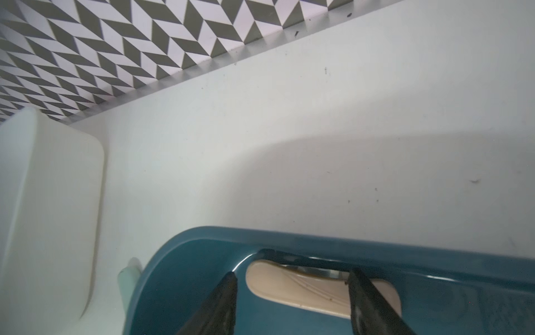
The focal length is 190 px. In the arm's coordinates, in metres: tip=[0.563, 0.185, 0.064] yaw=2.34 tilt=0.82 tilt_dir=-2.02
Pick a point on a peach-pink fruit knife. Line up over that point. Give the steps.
Peach-pink fruit knife: pixel (304, 287)
Where the gripper would land: (293, 274)
Gap right in the image ≈ 0.006 m
Gap up in the image ≈ -0.006 m
Image right, in the arm's axes = (cos(yaw), sin(yaw)) = (cos(2.34), sin(2.34)) = (-0.696, 0.718)
Image up, in the arm's axes = (-sin(yaw), cos(yaw)) = (-0.718, -0.696)
Move = gap right × image right + gap up × image up = 0.006 × (-0.696, 0.718) + (-0.006) × (-0.718, -0.696) = (0.000, 0.008) m
Goal = tip + move = (0.563, 0.185) + (0.000, 0.008) = (0.563, 0.193) m
Length of the move = √(0.000² + 0.008²) = 0.008 m
Lined up already (within 0.02 m)? 0.008 < 0.02, so yes
